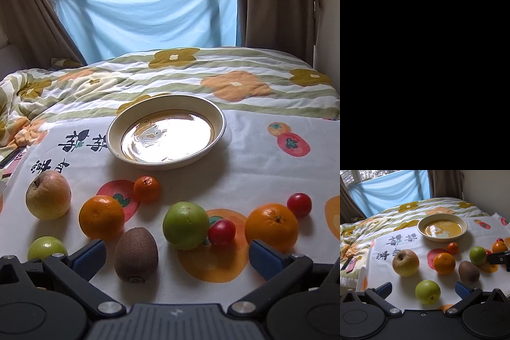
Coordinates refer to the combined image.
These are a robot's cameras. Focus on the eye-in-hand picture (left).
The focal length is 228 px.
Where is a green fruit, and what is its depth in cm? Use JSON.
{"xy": [186, 225], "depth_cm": 23.7}
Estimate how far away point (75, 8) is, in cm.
117.6
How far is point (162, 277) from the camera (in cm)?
24.3
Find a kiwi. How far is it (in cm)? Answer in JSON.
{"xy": [137, 255], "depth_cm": 22.7}
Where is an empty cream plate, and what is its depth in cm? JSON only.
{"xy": [112, 137], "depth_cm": 37.5}
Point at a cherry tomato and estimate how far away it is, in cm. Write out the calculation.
Pixel: (222, 232)
Edges: (219, 246), (224, 219)
Apparent span = √((224 - 219)² + (246 - 219)²) = 27 px
Actual span ≈ 3.1 cm
Depth = focal length × actual span / apparent span = 228 × 3.1 / 27 = 26.2 cm
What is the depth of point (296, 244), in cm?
24.3
